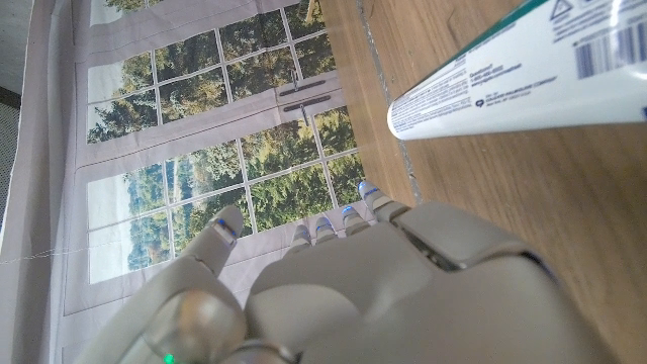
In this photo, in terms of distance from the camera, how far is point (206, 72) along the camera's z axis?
63.1 cm

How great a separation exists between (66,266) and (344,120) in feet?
2.394

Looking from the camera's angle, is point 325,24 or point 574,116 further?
point 325,24

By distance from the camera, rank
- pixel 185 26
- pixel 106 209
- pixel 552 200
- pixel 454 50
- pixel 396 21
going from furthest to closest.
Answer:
pixel 185 26, pixel 106 209, pixel 396 21, pixel 454 50, pixel 552 200

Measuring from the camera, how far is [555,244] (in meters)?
0.116

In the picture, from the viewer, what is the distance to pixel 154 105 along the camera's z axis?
2.032 ft

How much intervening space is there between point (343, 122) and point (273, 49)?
0.283m

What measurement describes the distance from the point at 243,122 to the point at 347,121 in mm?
269

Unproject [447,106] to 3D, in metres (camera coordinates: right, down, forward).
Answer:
(0.079, -0.045, 0.138)

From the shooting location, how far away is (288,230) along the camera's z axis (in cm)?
52.5

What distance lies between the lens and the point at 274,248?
0.516 meters

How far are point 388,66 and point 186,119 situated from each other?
0.550m

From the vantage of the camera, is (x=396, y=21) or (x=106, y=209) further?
(x=106, y=209)

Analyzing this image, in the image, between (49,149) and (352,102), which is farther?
(49,149)

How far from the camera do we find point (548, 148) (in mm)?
109

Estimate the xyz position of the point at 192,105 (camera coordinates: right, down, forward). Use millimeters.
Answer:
(-340, -203, 612)

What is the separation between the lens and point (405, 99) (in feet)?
0.584

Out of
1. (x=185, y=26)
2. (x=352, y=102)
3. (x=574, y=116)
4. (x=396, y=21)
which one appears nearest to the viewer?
(x=574, y=116)

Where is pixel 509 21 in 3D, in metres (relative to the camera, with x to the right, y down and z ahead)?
(0.083, -0.066, 0.098)

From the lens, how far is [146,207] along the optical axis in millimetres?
553

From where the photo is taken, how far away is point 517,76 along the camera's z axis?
0.328 ft

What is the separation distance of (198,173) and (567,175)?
621 mm

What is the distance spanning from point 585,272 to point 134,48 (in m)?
0.967
